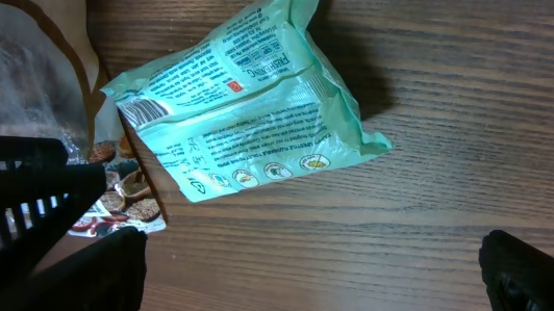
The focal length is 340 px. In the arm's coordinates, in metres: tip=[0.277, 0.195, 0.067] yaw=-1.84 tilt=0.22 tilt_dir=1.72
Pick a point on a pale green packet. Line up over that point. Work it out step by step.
Pale green packet: pixel (238, 107)
Where the gripper would land: (344, 154)
Offset right in the image ≈ -0.044 m
Offset up in the image ≈ 0.014 m
Image right, in the arm's axes = (cos(yaw), sin(yaw)) = (cos(-1.84), sin(-1.84)) = (-0.266, -0.964)
Image up, in the arm's axes = (-sin(yaw), cos(yaw)) = (0.964, -0.266)
Move = offset right × image right + offset up × image up = -0.044 × (-0.266, -0.964) + 0.014 × (0.964, -0.266) = (0.025, 0.039) m
Target = tip + move = (0.277, 0.195) + (0.025, 0.039) = (0.302, 0.234) m
Distance to move = √(0.025² + 0.039²) = 0.046 m
Lined up to begin with (within 0.02 m)? 0.046 ≥ 0.02, so no
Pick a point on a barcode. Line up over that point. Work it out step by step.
Barcode: pixel (142, 109)
Where the gripper would land: (344, 154)
Offset right in the image ≈ -0.099 m
Offset up in the image ≈ 0.004 m
Image right, in the arm's axes = (cos(yaw), sin(yaw)) = (cos(-1.84), sin(-1.84)) = (-0.266, -0.964)
Image up, in the arm's axes = (-sin(yaw), cos(yaw)) = (0.964, -0.266)
Move = offset right × image right + offset up × image up = -0.099 × (-0.266, -0.964) + 0.004 × (0.964, -0.266) = (0.030, 0.094) m
Target = tip + move = (0.277, 0.195) + (0.030, 0.094) = (0.307, 0.289) m
Distance to move = √(0.030² + 0.094²) = 0.099 m
Lined up to begin with (within 0.02 m)? 0.099 ≥ 0.02, so no
